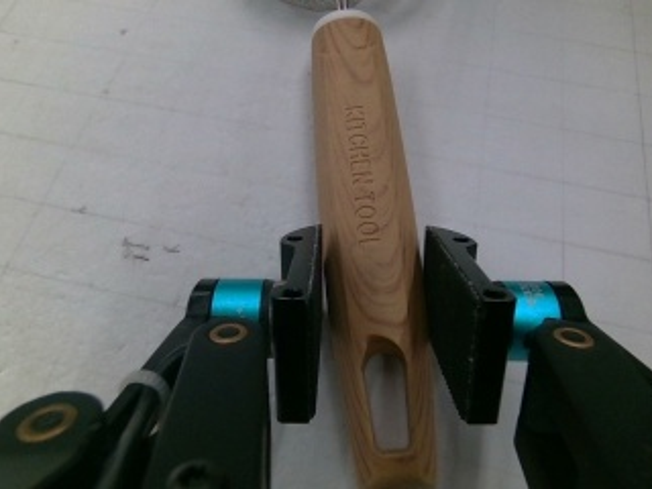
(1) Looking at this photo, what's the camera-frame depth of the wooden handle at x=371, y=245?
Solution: 9.1 cm
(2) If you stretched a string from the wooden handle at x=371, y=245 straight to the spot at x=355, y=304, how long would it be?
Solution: 1.3 cm
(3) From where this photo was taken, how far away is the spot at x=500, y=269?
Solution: 11.5 cm
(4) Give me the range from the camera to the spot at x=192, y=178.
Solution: 12.7 cm
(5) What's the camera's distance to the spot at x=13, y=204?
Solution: 12.4 cm
